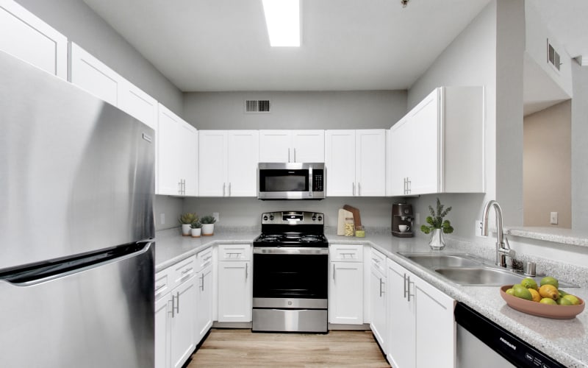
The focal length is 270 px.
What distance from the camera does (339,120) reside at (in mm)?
3586

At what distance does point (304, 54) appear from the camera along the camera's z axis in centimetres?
265

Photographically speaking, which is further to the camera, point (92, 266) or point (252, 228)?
point (252, 228)

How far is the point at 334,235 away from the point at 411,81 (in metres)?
2.10

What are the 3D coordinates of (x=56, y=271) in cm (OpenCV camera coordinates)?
(-58, 22, 67)

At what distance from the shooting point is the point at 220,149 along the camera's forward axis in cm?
328

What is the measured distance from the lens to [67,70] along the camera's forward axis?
1.13 metres

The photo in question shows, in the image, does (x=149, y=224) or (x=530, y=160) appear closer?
(x=149, y=224)

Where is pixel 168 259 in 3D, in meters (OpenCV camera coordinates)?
(-0.88, 0.53, 1.89)

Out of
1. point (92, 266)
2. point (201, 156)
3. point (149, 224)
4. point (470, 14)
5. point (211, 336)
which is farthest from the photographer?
point (201, 156)

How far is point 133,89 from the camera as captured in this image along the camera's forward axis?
6.19ft

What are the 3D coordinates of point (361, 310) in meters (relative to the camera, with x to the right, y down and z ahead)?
(0.70, 1.30, 2.78)

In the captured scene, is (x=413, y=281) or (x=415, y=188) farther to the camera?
(x=415, y=188)

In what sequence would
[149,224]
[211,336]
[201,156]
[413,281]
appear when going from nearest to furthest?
[149,224]
[413,281]
[211,336]
[201,156]

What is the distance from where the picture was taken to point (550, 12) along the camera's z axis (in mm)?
2176

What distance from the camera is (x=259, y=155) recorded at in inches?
128

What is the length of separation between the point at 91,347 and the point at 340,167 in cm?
281

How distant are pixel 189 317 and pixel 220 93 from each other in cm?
271

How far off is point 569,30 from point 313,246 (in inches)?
120

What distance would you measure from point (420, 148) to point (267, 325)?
2.26 metres

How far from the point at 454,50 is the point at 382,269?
2.06m

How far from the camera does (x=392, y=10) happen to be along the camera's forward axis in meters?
2.04

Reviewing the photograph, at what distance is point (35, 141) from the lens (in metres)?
0.59
